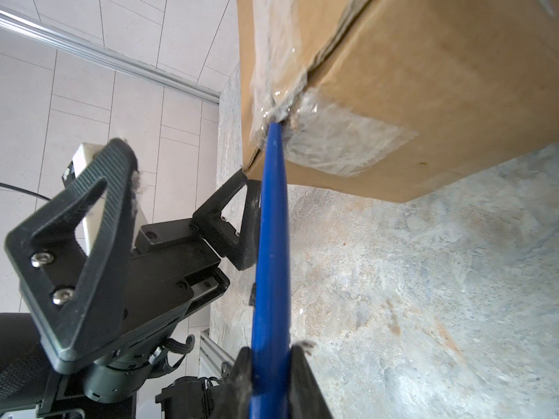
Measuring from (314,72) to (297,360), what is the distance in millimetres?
92

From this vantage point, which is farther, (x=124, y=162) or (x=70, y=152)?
(x=70, y=152)

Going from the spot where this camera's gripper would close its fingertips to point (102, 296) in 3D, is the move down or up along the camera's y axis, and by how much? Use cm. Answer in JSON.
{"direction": "up", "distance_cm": 2.3}

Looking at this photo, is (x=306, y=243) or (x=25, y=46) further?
(x=25, y=46)

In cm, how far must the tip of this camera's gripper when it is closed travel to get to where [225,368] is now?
50.7

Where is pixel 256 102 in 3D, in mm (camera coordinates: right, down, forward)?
(-13, -52, 128)

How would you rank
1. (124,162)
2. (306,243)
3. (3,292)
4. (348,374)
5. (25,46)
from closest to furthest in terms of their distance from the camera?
(124,162), (348,374), (306,243), (3,292), (25,46)

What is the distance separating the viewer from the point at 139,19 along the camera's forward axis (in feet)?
1.939

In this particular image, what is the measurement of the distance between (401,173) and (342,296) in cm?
15.6

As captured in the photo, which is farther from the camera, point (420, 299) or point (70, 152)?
point (70, 152)

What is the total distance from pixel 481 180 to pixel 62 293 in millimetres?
262

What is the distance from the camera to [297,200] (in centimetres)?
36.9

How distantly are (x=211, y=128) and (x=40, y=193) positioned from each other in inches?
19.75

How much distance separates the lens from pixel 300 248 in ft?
1.143

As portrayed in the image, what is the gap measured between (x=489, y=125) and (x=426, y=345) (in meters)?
0.161

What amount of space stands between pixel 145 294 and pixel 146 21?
71.8 cm

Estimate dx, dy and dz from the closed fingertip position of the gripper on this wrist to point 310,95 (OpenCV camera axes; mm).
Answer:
(18, -97, 3)

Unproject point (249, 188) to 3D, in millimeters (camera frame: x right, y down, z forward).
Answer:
(-23, -14, 174)

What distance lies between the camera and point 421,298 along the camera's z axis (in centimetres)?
20.4

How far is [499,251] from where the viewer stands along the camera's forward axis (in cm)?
17.0

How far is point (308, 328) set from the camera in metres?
0.313

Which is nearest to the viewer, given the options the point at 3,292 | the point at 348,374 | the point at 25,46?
the point at 348,374

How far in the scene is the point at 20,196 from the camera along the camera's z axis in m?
0.539

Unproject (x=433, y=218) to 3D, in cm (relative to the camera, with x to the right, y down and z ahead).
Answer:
(13.0, 0.8, 20.7)

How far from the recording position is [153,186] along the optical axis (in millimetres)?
702

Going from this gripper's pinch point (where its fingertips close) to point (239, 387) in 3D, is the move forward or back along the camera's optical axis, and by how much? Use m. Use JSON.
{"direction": "back", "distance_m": 0.030}

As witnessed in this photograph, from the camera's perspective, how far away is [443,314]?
19.0 cm
